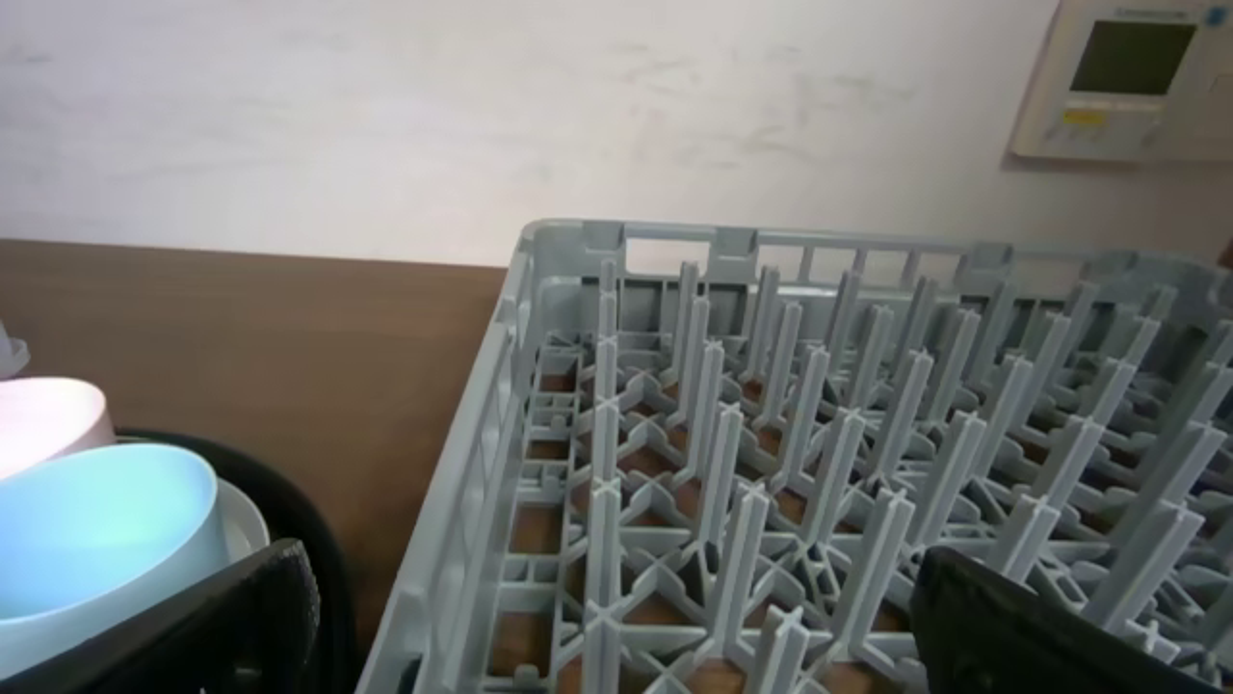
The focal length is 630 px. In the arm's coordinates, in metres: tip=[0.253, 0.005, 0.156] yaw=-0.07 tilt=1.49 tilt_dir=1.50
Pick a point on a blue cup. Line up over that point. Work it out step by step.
Blue cup: at (87, 531)
Going straight down, the gripper lands: below the image
Offset right in the image ≈ -0.175 m
Offset up in the image ≈ 0.086 m
Image right, in the arm's axes = (cos(yaw), sin(yaw)) = (cos(-0.07), sin(-0.07)) = (0.998, -0.070)
Image up, in the arm's axes = (-sin(yaw), cos(yaw)) = (0.070, 0.998)
Move = offset right * image right + offset up * image up = -0.175 * (0.998, -0.070) + 0.086 * (0.070, 0.998) = (-0.169, 0.098) m
New position = tip + move = (0.253, 0.005) + (-0.169, 0.098) = (0.084, 0.103) m
Distance to move = sqrt((-0.169)^2 + 0.098^2) = 0.195 m
Lined up already (within 0.02 m)? 0.195 >= 0.02, so no
